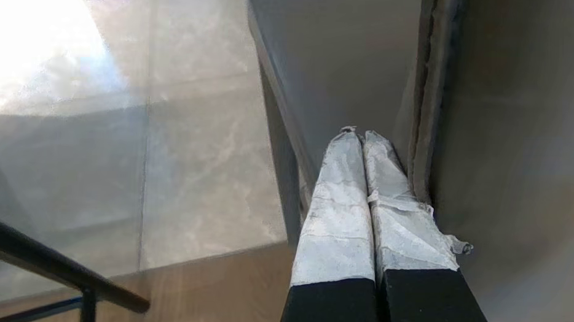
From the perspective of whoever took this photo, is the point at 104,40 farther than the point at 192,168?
Yes

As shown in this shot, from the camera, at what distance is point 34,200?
3.575 ft

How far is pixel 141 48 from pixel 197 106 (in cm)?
41.0

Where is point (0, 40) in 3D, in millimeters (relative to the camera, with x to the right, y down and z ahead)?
(-1052, -446, 1582)

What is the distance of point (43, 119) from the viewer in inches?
50.67

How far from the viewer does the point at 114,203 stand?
1063 mm

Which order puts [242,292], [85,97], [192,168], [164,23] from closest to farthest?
1. [242,292]
2. [192,168]
3. [85,97]
4. [164,23]

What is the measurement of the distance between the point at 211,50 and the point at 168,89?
23.5 centimetres

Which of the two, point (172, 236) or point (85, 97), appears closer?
point (172, 236)

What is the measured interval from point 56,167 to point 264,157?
572 mm

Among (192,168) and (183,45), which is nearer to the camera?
(192,168)

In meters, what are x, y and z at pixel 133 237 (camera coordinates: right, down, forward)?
(-0.366, 0.183, 0.996)

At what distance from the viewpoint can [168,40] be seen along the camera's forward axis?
59.73 inches

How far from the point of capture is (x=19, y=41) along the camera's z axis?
1.575 m

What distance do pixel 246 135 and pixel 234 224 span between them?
0.982 ft

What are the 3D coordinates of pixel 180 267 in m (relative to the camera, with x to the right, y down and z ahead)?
(-0.239, 0.244, 0.933)

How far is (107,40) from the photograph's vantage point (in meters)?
1.547

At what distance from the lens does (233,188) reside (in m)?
1.061

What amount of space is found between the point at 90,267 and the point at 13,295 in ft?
0.525

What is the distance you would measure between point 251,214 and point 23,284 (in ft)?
1.712

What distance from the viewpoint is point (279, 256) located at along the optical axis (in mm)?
926

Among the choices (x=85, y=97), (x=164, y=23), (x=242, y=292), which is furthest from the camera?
(x=164, y=23)

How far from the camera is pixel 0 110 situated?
4.365 feet
